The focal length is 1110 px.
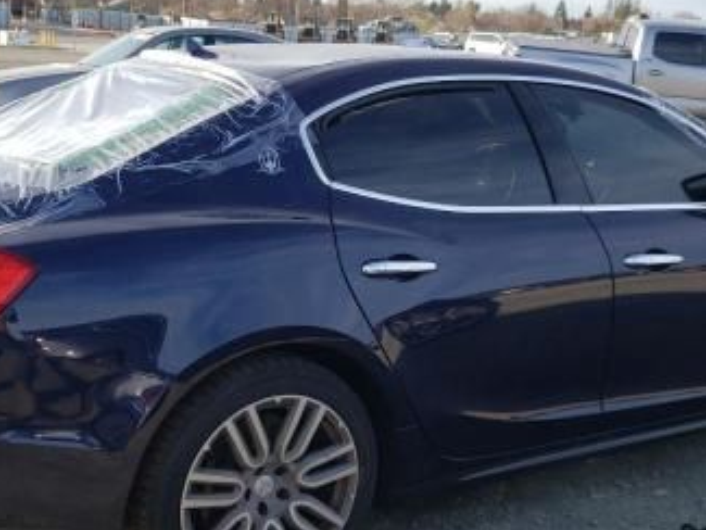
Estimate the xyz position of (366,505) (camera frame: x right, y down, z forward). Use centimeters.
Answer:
(4, 72, 331)

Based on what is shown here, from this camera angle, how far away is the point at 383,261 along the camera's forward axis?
10.6 ft

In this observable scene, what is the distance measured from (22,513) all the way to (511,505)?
183cm

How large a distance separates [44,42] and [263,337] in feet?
201

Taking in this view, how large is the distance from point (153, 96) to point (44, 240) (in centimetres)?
95

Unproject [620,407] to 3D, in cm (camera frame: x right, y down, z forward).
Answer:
(93, 49, 382)

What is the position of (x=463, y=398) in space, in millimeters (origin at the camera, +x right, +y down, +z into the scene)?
(346, 417, 3434)

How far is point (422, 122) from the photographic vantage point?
3.56 m

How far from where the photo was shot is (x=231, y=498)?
10.0ft

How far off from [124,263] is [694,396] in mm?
2224

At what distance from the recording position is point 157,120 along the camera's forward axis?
133 inches

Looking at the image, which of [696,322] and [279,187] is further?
[696,322]

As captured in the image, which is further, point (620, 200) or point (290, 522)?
point (620, 200)

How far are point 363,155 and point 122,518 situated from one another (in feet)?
4.23

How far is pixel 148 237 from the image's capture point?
2.91m

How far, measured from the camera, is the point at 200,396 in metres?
2.95

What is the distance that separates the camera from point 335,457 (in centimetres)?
321

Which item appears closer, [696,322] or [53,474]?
[53,474]

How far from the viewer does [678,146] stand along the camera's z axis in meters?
4.13

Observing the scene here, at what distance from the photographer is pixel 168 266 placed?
2885 millimetres

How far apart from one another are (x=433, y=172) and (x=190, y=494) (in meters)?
1.26
